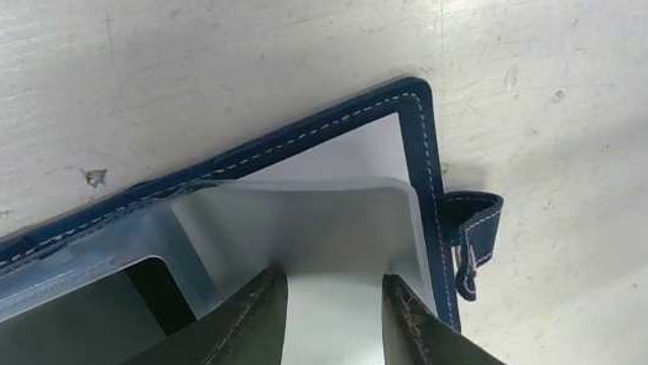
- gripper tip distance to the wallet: 1 inch
